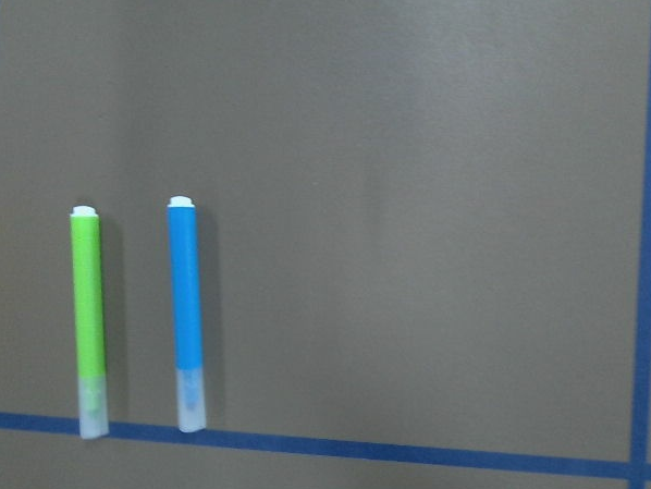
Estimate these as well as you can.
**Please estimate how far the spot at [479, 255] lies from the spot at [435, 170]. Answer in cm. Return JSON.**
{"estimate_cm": 5.6}

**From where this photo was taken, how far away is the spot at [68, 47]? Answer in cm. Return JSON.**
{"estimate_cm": 30.7}

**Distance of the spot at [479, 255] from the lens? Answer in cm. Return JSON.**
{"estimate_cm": 29.2}

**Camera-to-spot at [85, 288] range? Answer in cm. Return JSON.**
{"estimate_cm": 29.0}

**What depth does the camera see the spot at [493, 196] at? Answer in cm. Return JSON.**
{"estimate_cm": 29.2}

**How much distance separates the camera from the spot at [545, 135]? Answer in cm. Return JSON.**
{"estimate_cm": 29.0}

